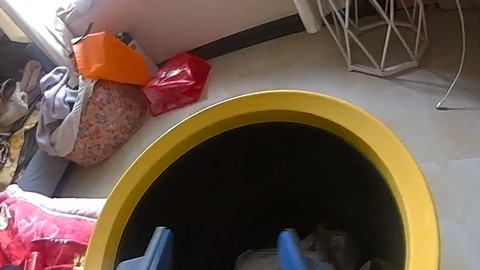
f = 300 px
Looking at the picture, would you say the orange bag near (x=102, y=55) is left or right of the red bag near (x=177, y=84)? Answer: left
Is the red bag near (x=177, y=84) too wide for the fingers, given they open to 70 centimetres? Answer yes or no. Answer: No.
